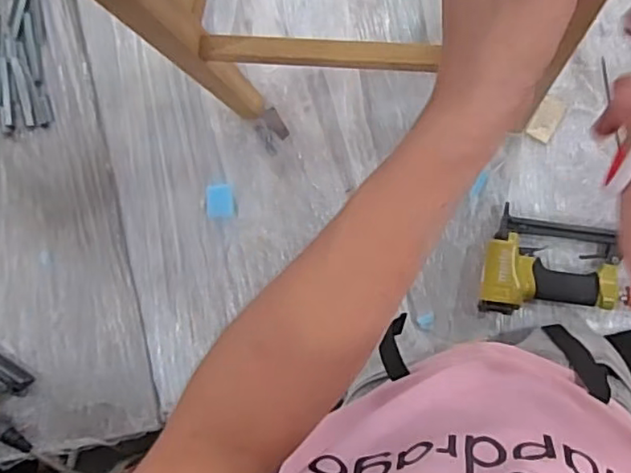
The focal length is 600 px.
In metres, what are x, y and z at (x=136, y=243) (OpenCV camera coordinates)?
(-0.245, 0.010, 0.877)

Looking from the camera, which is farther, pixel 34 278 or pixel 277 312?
pixel 34 278

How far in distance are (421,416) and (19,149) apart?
0.75 metres

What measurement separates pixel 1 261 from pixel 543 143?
0.77m

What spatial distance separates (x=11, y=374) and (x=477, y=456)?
2.459 feet

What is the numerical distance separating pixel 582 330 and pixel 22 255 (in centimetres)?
77.1

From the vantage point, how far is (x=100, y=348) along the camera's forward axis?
0.87 metres

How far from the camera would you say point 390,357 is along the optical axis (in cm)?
54.4

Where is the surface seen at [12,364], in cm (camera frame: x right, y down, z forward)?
(-41.5, 17.8, 89.0)

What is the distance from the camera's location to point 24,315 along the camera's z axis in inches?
35.29

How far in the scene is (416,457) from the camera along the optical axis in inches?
13.28

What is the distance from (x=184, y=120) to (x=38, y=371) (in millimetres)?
407

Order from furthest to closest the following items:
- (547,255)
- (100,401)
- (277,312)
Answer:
(100,401) → (547,255) → (277,312)

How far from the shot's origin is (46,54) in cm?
91.8

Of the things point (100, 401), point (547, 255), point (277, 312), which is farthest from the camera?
point (100, 401)

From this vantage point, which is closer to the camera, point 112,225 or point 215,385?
point 215,385

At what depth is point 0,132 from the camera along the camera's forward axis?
91.9 centimetres

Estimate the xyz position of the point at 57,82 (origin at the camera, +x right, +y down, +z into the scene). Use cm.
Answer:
(-36.3, -22.1, 91.2)

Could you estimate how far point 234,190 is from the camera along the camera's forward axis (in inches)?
33.01

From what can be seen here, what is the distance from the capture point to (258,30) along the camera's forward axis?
0.85 metres

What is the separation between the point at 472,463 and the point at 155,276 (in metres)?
0.62

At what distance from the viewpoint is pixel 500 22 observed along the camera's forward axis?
0.25m
